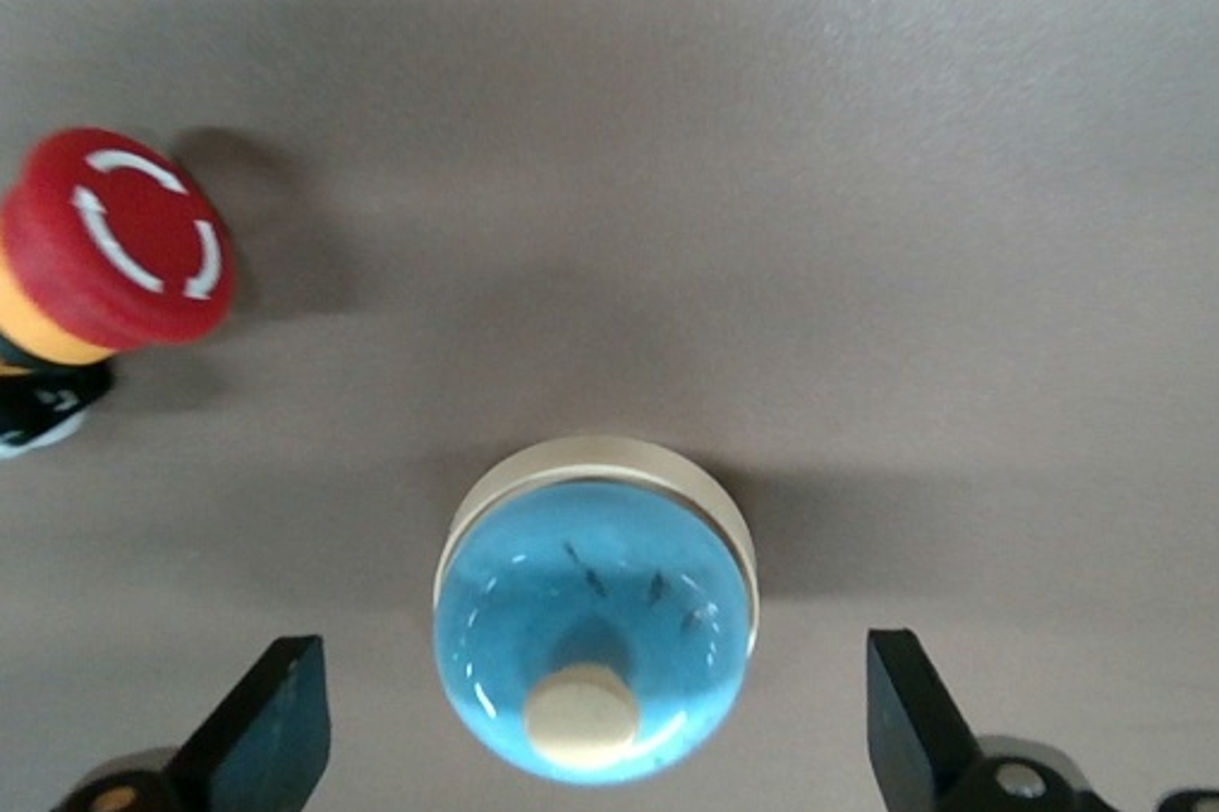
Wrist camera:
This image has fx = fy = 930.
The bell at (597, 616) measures 0.058 m across.
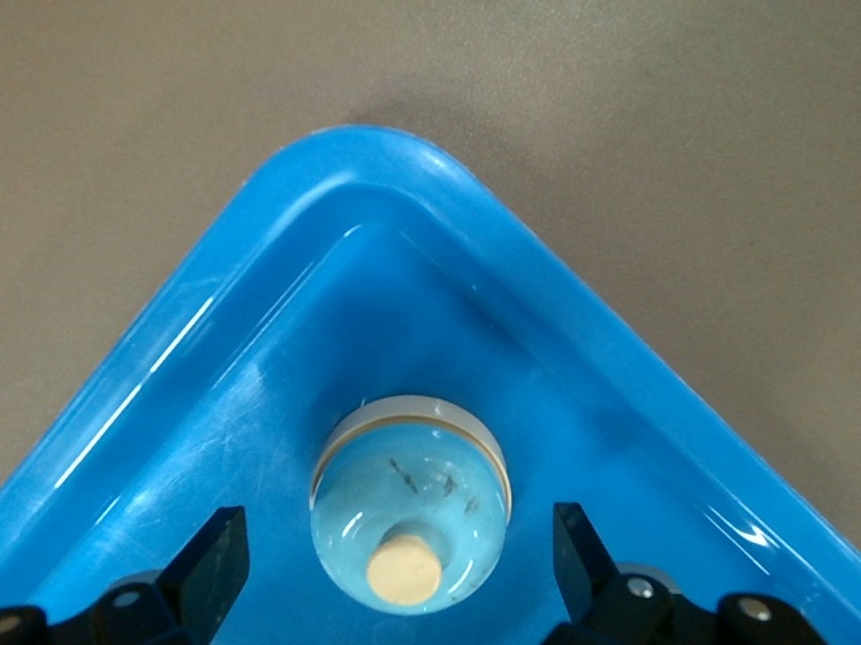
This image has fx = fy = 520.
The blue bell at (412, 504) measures 0.059 m across.
